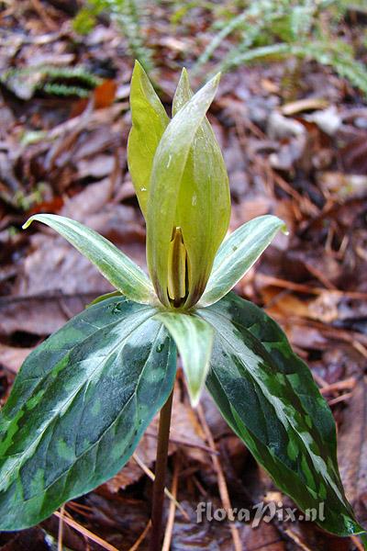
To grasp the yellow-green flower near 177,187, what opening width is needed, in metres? 0.023 metres
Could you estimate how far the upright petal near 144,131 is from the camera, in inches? 8.0 inches
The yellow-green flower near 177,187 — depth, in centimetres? 18.7 centimetres
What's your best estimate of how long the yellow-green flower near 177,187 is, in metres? 0.060 metres
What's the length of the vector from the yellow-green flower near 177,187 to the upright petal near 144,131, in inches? 1.0 inches
